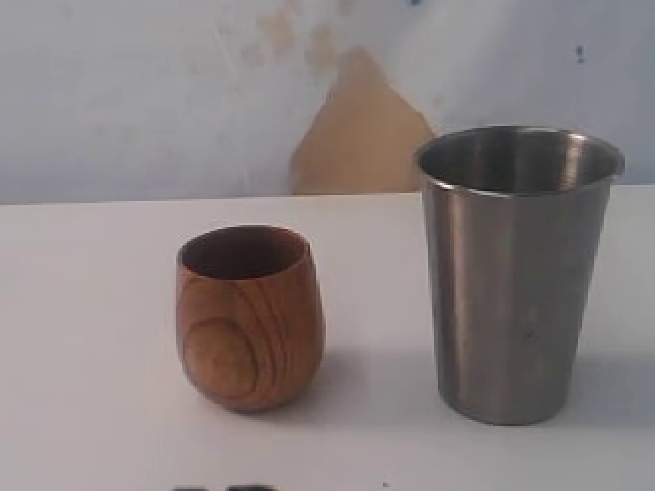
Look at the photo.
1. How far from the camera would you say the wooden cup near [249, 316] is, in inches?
It's roughly 17.4 in from the lens.
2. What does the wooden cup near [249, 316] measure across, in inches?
I'd say 2.8 in.
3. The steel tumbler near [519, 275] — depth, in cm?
The camera is 40.8 cm from the steel tumbler near [519, 275].
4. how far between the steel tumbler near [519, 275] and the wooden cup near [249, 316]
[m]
0.118 m
